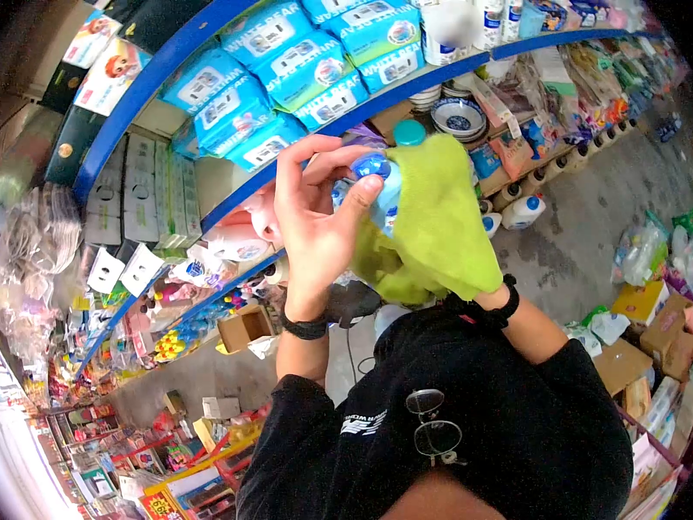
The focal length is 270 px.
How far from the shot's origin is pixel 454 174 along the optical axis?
0.21m

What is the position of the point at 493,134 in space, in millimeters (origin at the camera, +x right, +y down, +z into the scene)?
(508, -436, 744)

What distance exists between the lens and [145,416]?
2.06m

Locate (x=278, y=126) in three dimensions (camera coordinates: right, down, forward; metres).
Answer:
(-0.141, -0.284, 0.499)

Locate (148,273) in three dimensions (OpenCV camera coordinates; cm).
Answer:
(-44.6, 2.5, 47.9)

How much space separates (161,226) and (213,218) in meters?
0.15

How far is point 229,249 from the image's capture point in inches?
35.79

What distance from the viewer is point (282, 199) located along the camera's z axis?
188 millimetres

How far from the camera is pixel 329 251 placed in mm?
198

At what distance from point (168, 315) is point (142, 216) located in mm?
857

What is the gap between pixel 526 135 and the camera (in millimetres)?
1006

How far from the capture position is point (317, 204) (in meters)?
0.23

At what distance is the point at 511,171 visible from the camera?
1.07m

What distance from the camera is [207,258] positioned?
91.4 centimetres

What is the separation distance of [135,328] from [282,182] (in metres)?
1.35
